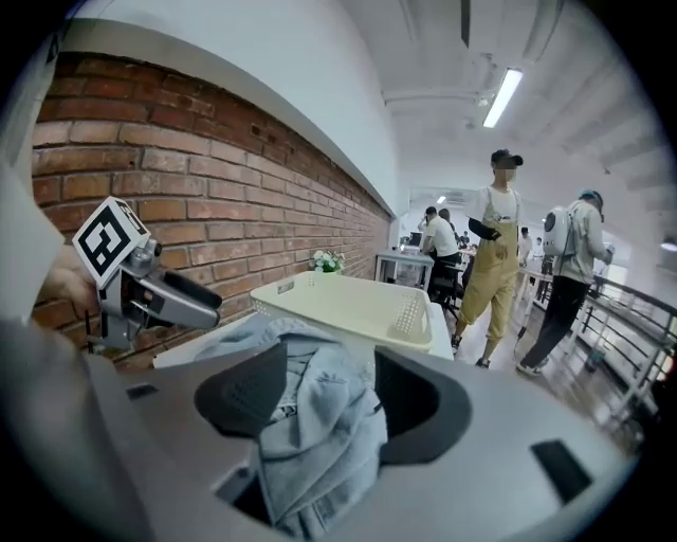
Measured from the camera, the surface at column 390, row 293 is 16.4 inches away.
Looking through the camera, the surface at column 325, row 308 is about 20.5 inches away.
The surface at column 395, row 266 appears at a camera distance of 122.6 inches.
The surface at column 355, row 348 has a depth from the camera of 8.5 inches.
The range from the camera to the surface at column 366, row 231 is 64.3 inches.
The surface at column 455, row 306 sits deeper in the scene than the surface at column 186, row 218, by 62.6 inches.
